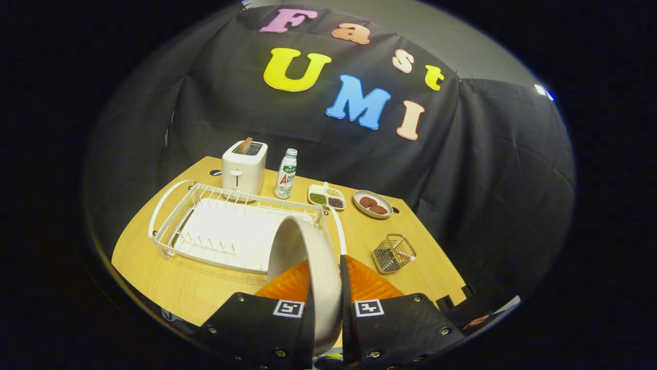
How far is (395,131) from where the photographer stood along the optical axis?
3.130 feet

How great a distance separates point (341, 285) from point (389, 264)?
0.386m

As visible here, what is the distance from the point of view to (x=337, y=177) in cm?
103.4

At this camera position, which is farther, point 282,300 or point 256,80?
point 256,80

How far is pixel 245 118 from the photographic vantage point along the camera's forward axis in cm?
69.3

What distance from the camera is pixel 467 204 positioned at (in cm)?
83.6

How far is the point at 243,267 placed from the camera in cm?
29.3

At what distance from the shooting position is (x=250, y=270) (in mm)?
298

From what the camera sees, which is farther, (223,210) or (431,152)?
(431,152)

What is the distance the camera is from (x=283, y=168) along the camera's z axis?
1.711ft

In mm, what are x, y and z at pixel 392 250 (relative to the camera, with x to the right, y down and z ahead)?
(162, 180, 410)

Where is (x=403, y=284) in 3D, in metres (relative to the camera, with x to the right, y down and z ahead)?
(0.198, 0.296, 0.368)

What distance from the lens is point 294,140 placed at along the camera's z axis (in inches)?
33.28

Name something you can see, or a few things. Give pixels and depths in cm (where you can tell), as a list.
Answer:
- wooden tabletop [169,282]
- white toaster [244,167]: 42.2 cm
- dish rack [226,231]: 36.3 cm
- divided dish [327,197]: 70.1 cm
- small bottle [286,173]: 53.1 cm
- small wire basket [392,253]

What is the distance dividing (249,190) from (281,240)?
0.320 meters

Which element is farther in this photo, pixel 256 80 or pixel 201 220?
pixel 256 80

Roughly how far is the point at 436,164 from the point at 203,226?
1382mm

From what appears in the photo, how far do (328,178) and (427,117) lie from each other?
85.4cm
